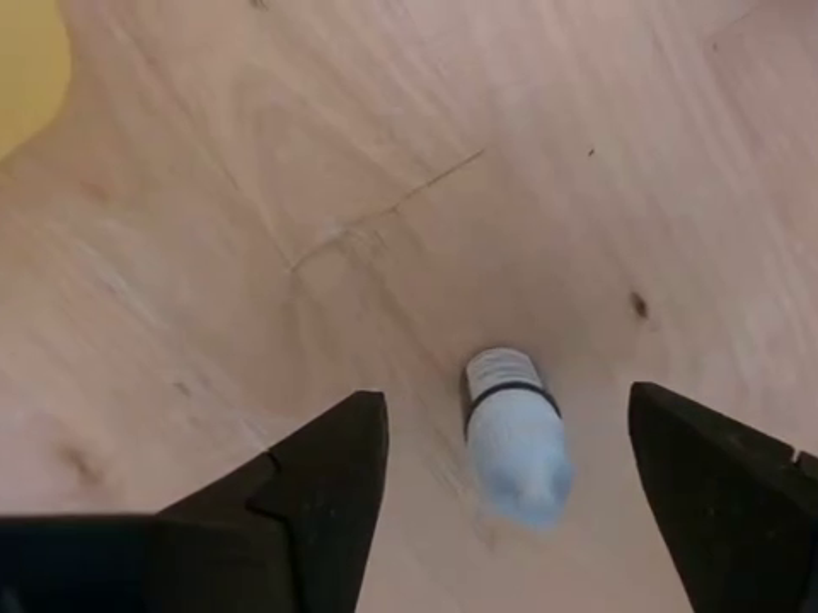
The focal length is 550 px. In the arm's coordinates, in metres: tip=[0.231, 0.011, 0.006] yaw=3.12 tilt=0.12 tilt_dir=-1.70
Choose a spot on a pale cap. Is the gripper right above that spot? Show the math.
Pale cap: at (515, 435)
Where the gripper would land: (511, 402)
Gap right in the image ≈ -0.002 m
Gap up in the image ≈ 0.005 m (measured parallel to the ground, though from here the point appears below the landing spot)
Image right, in the arm's axes = (cos(yaw), sin(yaw)) = (cos(3.12), sin(3.12)) = (-1.000, 0.022)
Image up, in the arm's axes = (-sin(yaw), cos(yaw)) = (-0.022, -1.000)
Move = gap right × image right + gap up × image up = -0.002 × (-1.000, 0.022) + 0.005 × (-0.022, -1.000) = (0.002, -0.005) m
Target = tip + move = (0.231, 0.011) + (0.002, -0.005) = (0.233, 0.006) m
Length of the move = √(0.002² + (-0.005)²) = 0.005 m
Lined up (within 0.02 m)? 0.005 < 0.02, so yes
